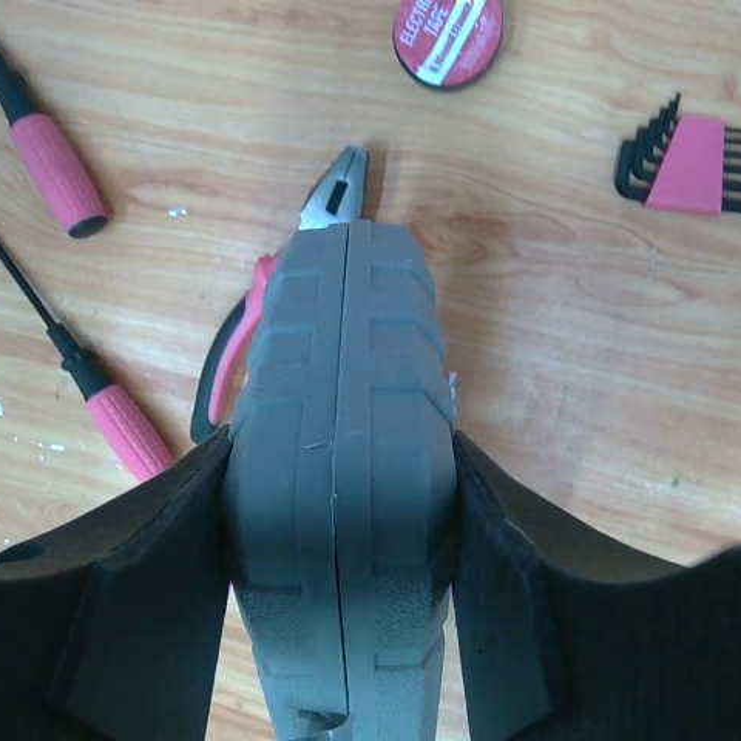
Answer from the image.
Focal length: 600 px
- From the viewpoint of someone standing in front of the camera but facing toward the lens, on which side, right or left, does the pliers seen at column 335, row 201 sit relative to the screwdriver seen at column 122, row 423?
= left
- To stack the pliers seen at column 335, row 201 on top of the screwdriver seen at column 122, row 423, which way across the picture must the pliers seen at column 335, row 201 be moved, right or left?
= left
